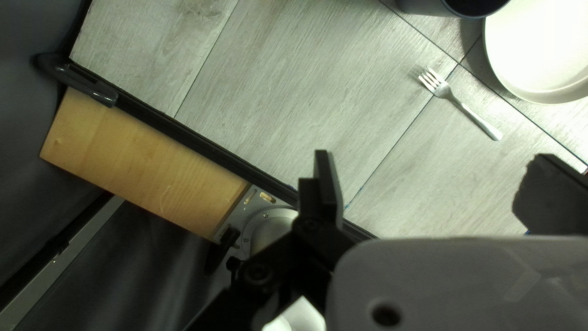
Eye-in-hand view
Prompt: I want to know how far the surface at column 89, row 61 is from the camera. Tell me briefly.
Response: Roughly 44.8 cm from the viewpoint.

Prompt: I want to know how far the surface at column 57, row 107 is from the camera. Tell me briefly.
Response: Roughly 47.3 cm from the viewpoint.

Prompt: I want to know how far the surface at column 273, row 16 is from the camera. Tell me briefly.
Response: Roughly 44.6 cm from the viewpoint.

